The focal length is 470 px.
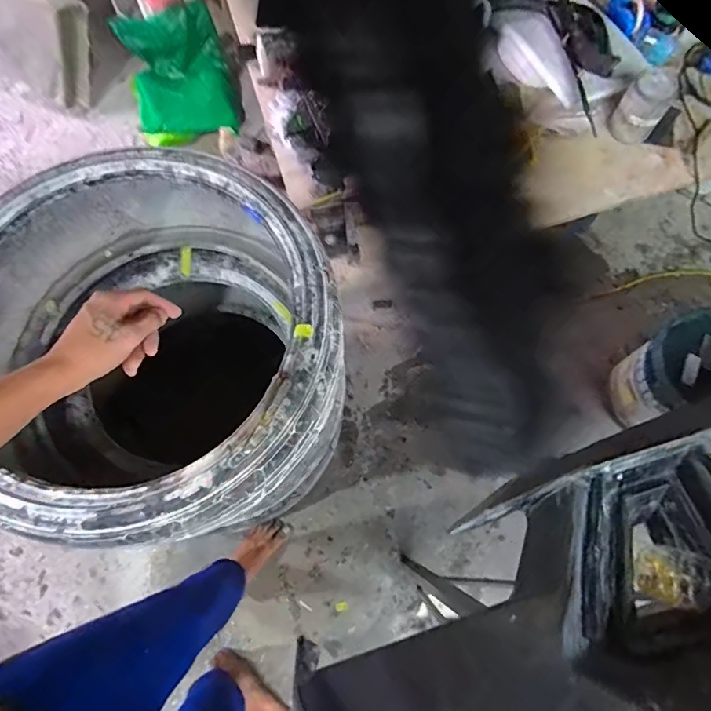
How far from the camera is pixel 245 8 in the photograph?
5.442ft

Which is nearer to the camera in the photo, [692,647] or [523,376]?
[692,647]

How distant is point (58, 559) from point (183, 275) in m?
0.856

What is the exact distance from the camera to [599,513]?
1.771 feet

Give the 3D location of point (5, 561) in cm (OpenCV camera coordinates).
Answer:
(-91.9, 54.1, 124.4)

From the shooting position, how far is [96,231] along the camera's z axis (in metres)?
0.947

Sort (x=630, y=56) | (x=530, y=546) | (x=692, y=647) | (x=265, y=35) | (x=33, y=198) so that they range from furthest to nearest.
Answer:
(x=265, y=35) > (x=630, y=56) > (x=33, y=198) > (x=530, y=546) > (x=692, y=647)

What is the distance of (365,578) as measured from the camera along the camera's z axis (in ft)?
4.054

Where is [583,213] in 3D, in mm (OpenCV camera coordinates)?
(567, -354, 1177)

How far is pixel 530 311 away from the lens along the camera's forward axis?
1.496 meters

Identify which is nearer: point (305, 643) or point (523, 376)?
point (305, 643)

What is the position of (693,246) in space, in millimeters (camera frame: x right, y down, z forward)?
(1163, -374, 1630)

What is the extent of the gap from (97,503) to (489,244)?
4.338 ft

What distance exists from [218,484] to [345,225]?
737 mm

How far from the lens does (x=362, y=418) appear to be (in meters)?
1.395

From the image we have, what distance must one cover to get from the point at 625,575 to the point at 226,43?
7.400 feet

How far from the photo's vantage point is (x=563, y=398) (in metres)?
1.385

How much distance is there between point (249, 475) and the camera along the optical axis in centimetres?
63.1

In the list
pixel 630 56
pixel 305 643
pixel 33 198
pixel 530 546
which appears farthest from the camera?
pixel 630 56

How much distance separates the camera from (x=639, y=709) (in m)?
0.426

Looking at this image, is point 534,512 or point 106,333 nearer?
point 106,333

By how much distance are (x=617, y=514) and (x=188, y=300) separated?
100.8 cm

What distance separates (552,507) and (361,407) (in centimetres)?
87.2
